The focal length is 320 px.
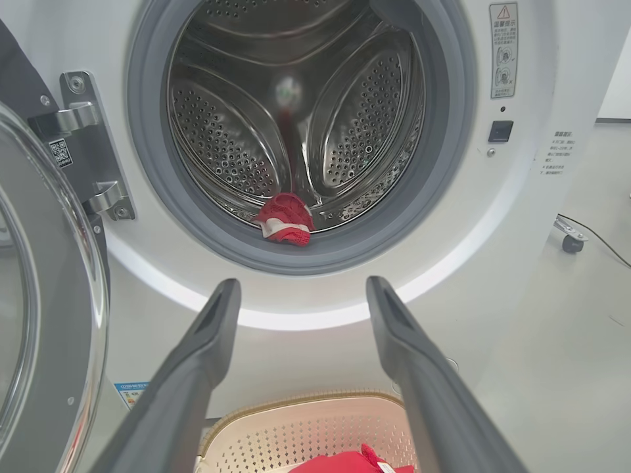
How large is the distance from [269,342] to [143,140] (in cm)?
27.3

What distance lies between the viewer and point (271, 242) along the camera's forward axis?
38.6cm

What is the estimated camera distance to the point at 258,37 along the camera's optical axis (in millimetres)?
527

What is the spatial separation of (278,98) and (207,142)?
0.525 ft

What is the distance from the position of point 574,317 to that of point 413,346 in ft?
2.901

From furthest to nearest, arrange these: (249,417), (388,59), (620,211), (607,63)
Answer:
(620,211) → (388,59) → (249,417) → (607,63)

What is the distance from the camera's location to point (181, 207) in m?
0.317

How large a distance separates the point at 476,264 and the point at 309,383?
0.275 m

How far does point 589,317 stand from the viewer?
74.1 cm

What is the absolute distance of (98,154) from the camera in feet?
0.892

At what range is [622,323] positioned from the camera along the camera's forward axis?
72.7 cm

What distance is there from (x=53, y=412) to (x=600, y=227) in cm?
145.2

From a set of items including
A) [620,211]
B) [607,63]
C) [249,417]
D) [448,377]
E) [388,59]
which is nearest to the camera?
[448,377]

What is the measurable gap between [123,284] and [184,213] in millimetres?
105

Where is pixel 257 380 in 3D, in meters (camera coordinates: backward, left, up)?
(-0.442, 0.080, -0.200)

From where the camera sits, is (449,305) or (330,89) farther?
(330,89)

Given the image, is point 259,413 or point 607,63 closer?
point 607,63

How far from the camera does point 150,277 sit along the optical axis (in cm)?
34.0

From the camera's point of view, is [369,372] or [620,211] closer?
[369,372]

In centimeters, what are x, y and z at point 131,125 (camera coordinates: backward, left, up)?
(-26.9, 16.1, 9.7)

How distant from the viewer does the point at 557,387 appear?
584mm

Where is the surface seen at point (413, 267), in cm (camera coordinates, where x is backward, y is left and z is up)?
(-39.2, -11.7, -3.8)

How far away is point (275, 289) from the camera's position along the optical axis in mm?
387
